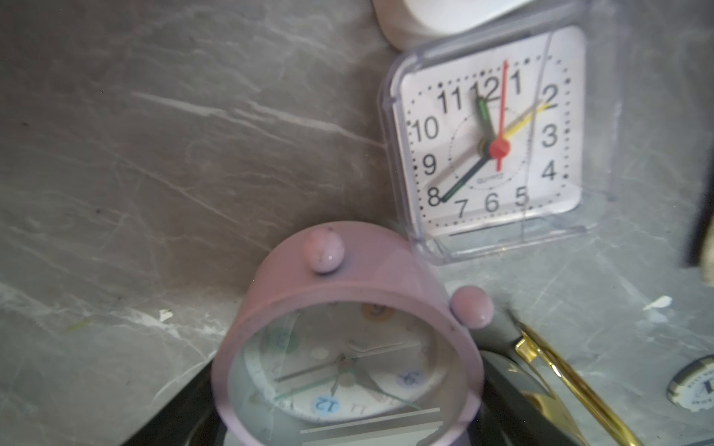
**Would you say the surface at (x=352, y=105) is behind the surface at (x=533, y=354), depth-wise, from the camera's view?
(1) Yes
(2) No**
2

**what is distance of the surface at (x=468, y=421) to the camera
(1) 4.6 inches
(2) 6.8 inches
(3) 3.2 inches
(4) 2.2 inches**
3

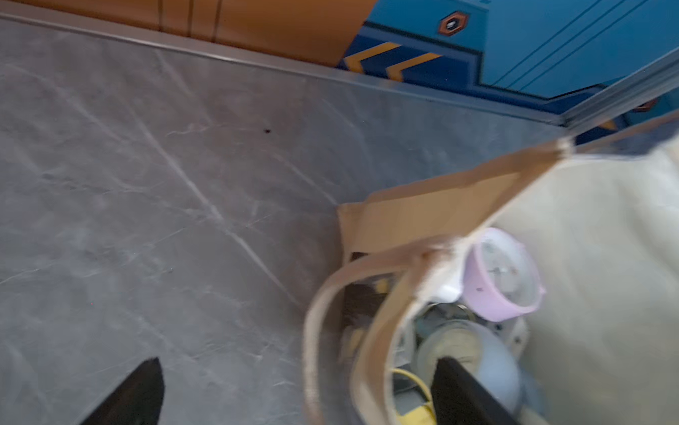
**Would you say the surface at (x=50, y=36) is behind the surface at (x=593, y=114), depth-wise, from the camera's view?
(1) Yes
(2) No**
2

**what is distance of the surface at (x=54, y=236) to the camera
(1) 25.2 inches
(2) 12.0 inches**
2

